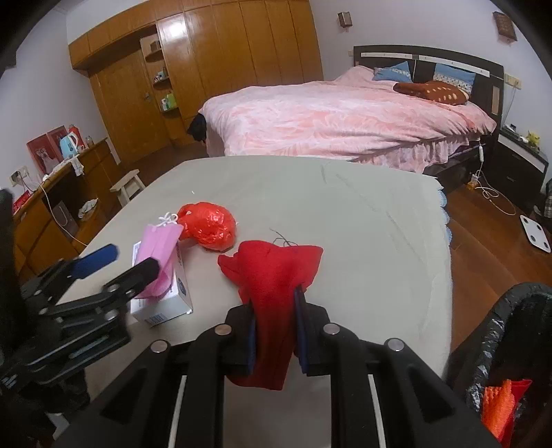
Operator: From the camera, how far is the point at (258, 70) in inches?
Robot: Around 93.7 inches.
Operator: Let me know the depth of the point at (228, 176). (Unit: inches)
Robot: 14.3 inches, roughly.
Operator: Let me know the depth of the point at (142, 133). (Unit: inches)
Robot: Roughly 104.6 inches.
Operator: What is the distance between the camera and the point at (345, 310) in inches?
Robot: The camera is 6.1 inches from the point at (345, 310).
Operator: Camera-to-point at (144, 245) range in inches?
Robot: Approximately 6.7 inches.
Operator: Less than 40 inches between the lens and the point at (157, 85)? (Y/N)
Robot: N
Operator: is the camera less than 10 inches away from the point at (208, 212)
(Y/N)
Robot: Y
